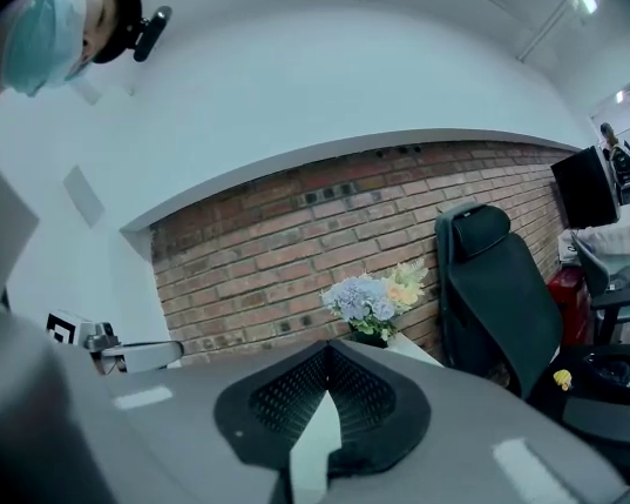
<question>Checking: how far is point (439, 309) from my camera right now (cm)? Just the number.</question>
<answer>56.3</answer>
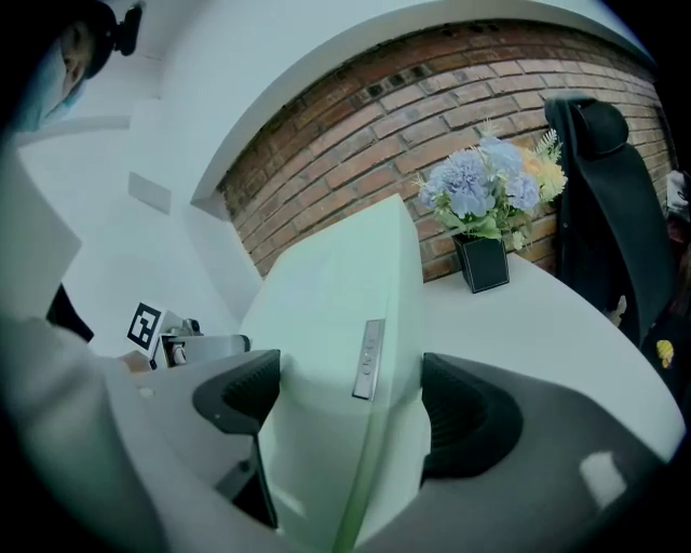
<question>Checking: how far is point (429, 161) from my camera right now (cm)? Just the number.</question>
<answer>34.2</answer>
